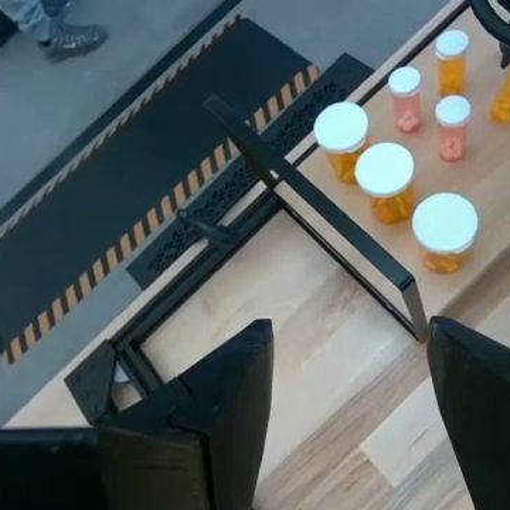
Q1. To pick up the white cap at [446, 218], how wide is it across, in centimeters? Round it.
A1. ~4 centimeters

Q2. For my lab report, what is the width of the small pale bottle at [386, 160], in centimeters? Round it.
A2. ~4 centimeters

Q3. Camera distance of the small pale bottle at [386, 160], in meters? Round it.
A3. ~0.36 meters

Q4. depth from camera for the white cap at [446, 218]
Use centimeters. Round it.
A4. ~33 centimeters

